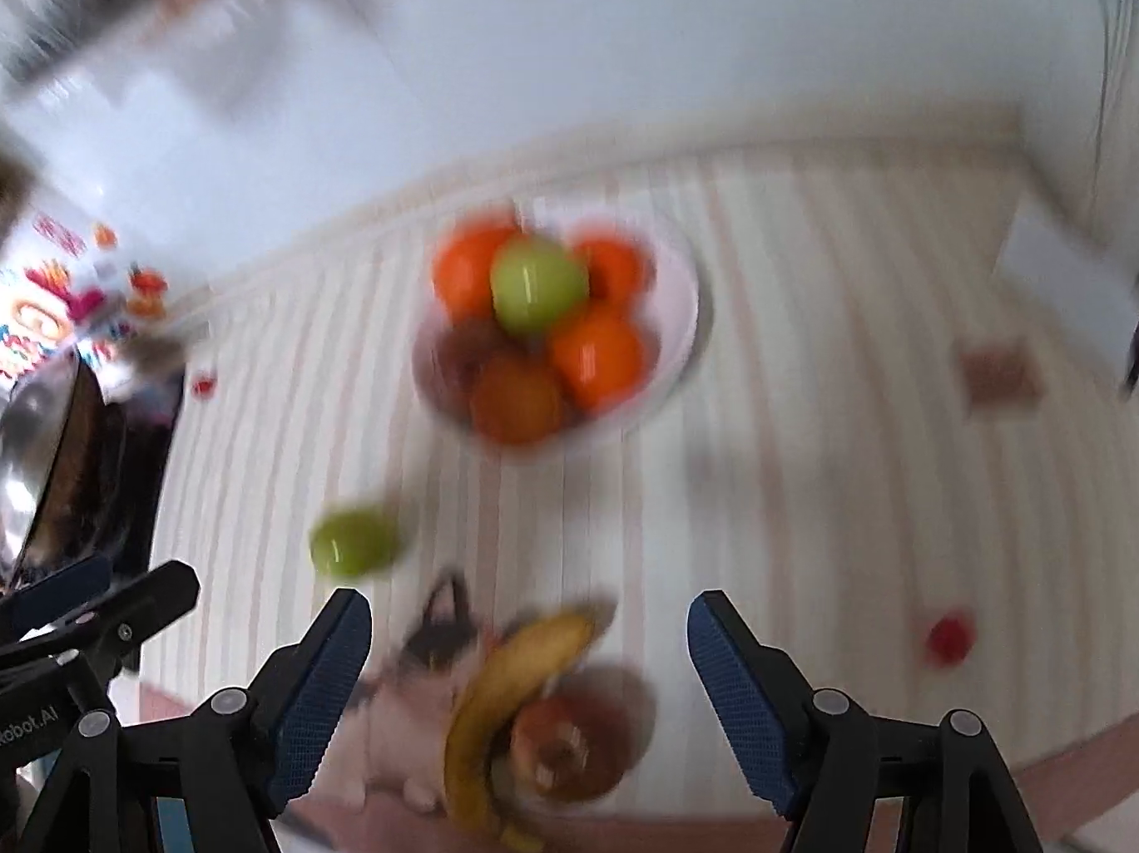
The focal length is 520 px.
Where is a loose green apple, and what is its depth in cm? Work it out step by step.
Location: (354, 544)
Edge pixels: (347, 505), (367, 577)
Size in the image = √((367 - 347)² + (577 - 505)²) = 75 px
True size ≈ 5.1 cm
Depth = focal length · true size / size in the image = 520 · 5.1 / 75 = 35.4 cm
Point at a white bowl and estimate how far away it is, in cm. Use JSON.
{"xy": [676, 296], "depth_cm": 32.5}
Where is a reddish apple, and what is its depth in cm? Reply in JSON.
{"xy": [569, 744], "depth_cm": 23.2}
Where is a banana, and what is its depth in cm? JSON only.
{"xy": [506, 712], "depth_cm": 27.6}
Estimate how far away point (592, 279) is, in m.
0.318
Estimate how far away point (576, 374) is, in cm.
29.8
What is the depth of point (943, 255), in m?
0.274
